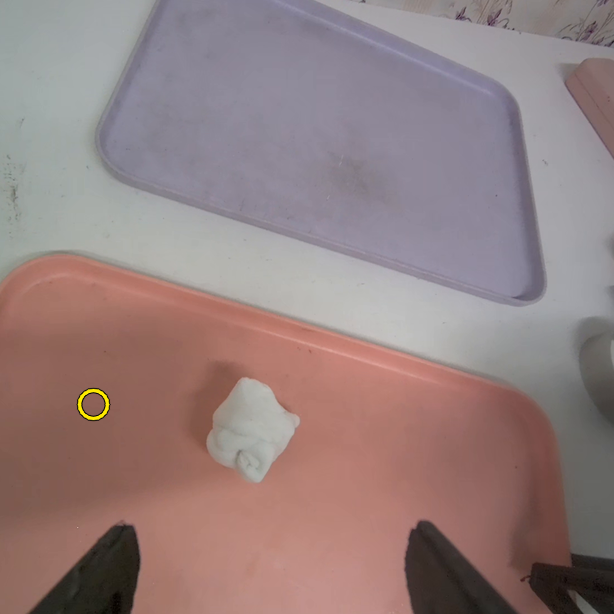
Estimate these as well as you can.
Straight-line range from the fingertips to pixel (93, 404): 6 in.
